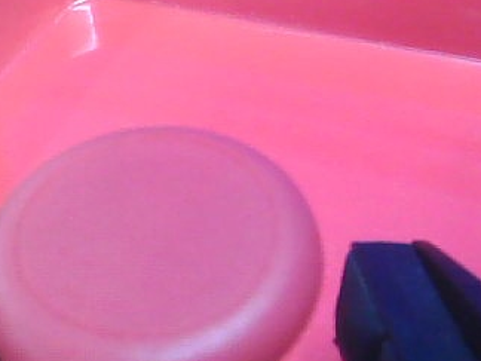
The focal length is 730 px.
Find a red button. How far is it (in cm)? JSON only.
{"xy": [152, 263], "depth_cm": 7.5}
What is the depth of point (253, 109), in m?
0.21
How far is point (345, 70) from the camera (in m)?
0.22
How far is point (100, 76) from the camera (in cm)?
22.7
